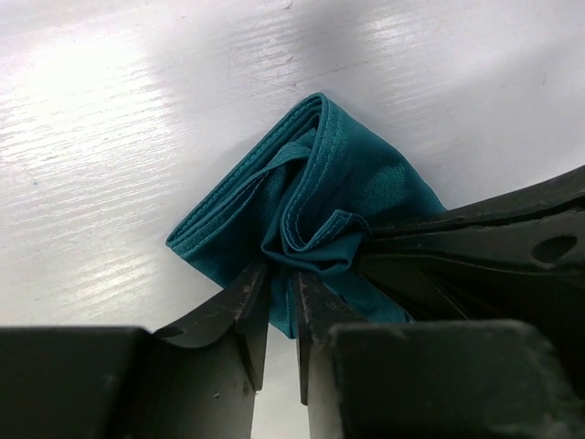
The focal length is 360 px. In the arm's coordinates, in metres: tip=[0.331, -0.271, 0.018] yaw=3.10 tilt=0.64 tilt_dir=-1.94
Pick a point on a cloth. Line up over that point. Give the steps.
Cloth: pixel (322, 180)
Going straight down, the gripper lands at: (281, 263)
Offset right in the picture: about 0.012 m
Offset up in the picture: about 0.037 m
Picture right, in the arm's axes = (cos(yaw), sin(yaw)) = (cos(3.10), sin(3.10)) = (-0.999, 0.042)
Picture up, in the arm's axes = (-sin(yaw), cos(yaw)) = (-0.042, -0.999)
Move = offset right * picture right + offset up * picture up = 0.012 * (-0.999, 0.042) + 0.037 * (-0.042, -0.999) = (-0.014, -0.036) m
Goal = tip + move = (0.331, -0.271) + (-0.014, -0.036) = (0.317, -0.307) m
Length of the move = sqrt((-0.014)^2 + (-0.036)^2) = 0.039 m
Lined up to begin with (within 0.02 m)? 0.039 >= 0.02, so no
